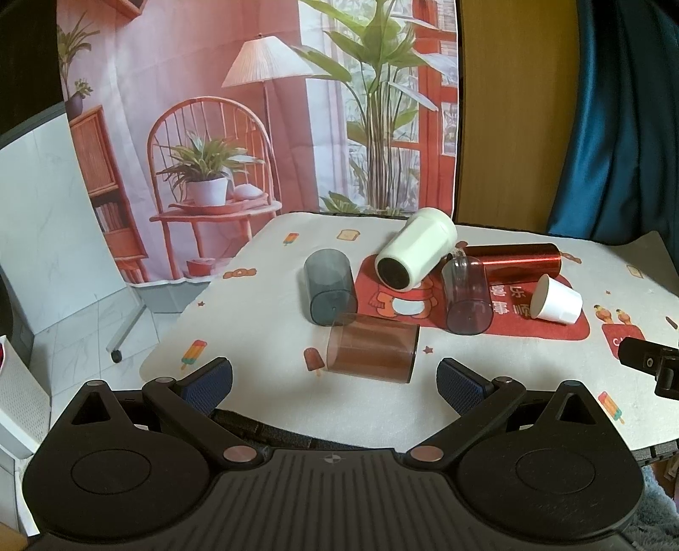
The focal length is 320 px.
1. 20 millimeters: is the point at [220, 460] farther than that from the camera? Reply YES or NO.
YES
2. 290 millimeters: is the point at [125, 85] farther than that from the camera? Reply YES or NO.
YES
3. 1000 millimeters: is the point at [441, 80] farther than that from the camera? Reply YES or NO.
NO
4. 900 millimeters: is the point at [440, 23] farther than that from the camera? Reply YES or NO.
NO
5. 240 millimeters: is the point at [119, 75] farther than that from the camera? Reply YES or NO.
YES
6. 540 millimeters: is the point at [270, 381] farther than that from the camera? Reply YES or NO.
NO
